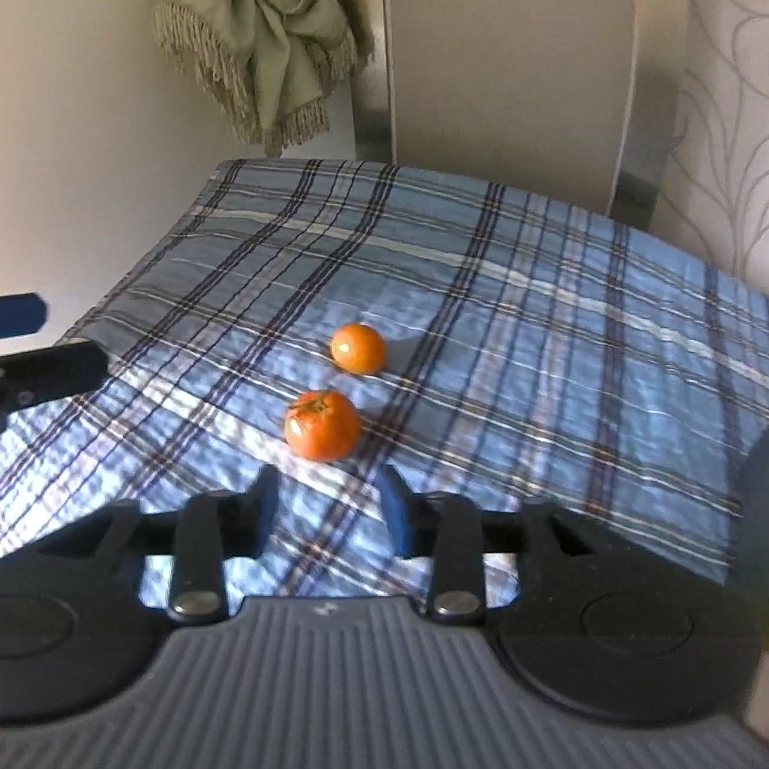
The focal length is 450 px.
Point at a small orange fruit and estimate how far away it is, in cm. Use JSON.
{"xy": [359, 348], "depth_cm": 26.1}
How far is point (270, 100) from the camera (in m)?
0.432
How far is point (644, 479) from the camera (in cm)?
20.0
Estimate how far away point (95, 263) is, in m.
0.485
